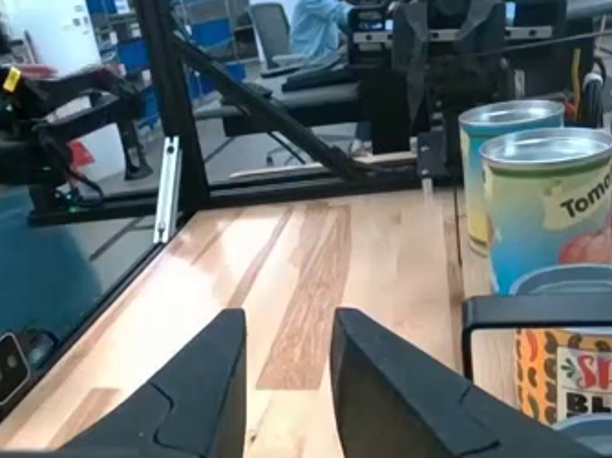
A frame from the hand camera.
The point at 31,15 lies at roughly 368.8 cm from the camera.
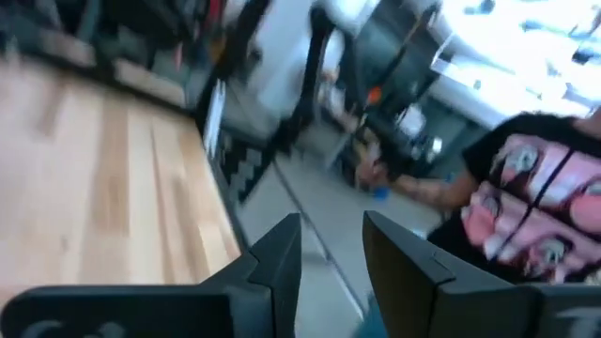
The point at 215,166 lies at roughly 57.5 cm from the camera.
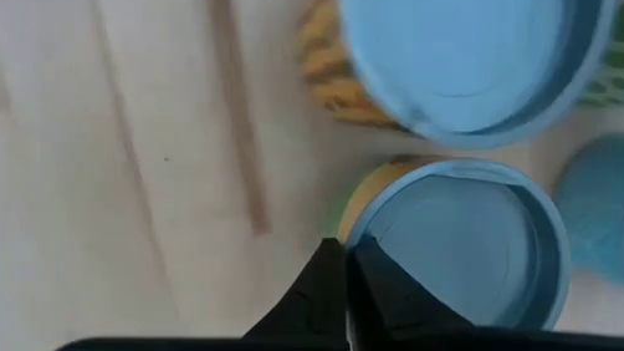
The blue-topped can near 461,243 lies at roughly 11.7 cm from the camera.
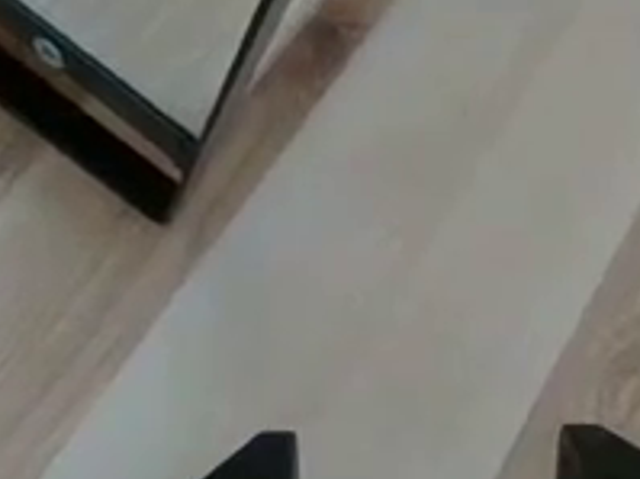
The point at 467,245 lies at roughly 26.6 cm from the camera.
